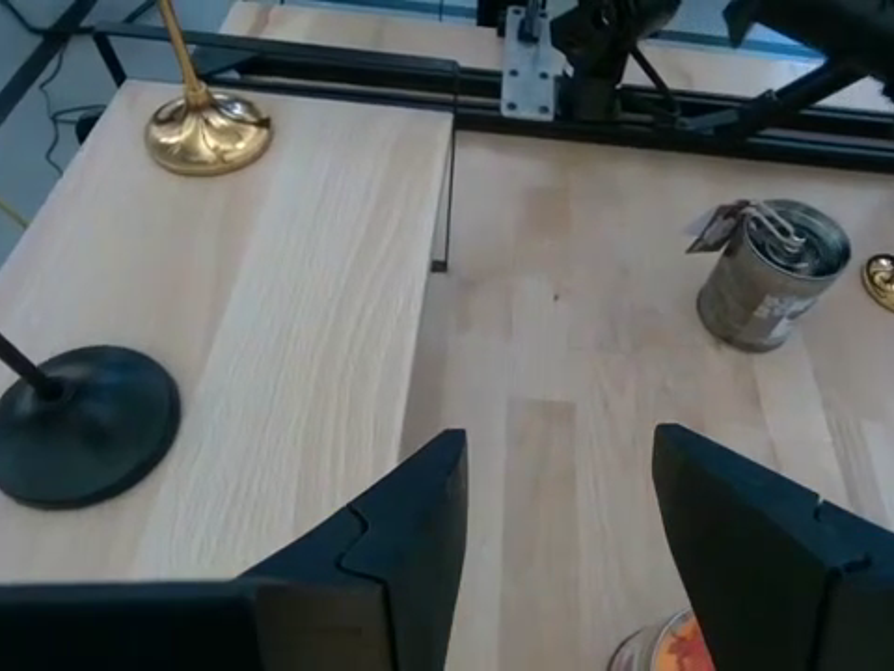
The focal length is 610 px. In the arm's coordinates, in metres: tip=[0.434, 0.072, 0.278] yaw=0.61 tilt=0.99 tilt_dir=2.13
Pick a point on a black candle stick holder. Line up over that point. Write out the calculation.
Black candle stick holder: at (79, 431)
Going straight down, the gripper lands: below the picture
Gap right in the picture ≈ -0.159 m
Gap up in the picture ≈ 0.055 m
Picture right, in the arm's axes = (cos(yaw), sin(yaw)) = (cos(0.61), sin(0.61)) = (0.820, 0.573)
Picture up, in the arm's axes = (-sin(yaw), cos(yaw)) = (-0.573, 0.820)
Move = gap right × picture right + gap up × picture up = -0.159 × (0.820, 0.573) + 0.055 × (-0.573, 0.820) = (-0.162, -0.046) m
New position = tip + move = (0.434, 0.072) + (-0.162, -0.046) = (0.272, 0.026) m
Distance to move = √((-0.162)² + (-0.046)²) = 0.168 m
Lined up before the move (within 0.02 m)? 0.168 ≥ 0.02, so no
